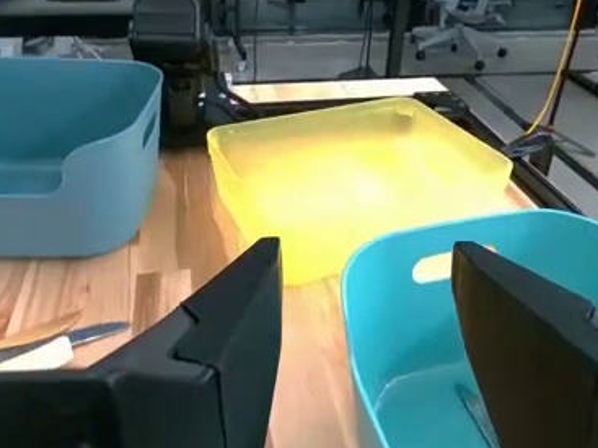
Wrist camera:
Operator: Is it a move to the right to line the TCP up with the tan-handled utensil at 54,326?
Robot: No
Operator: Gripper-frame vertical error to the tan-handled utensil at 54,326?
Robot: 19.1 centimeters down
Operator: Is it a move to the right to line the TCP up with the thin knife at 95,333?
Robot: No
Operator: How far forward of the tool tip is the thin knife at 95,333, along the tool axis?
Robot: 22.2 centimeters
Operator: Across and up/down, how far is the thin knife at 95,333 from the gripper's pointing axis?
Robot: 18.5 centimeters left, 19.3 centimeters down
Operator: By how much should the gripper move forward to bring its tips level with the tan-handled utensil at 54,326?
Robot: 22.7 centimeters
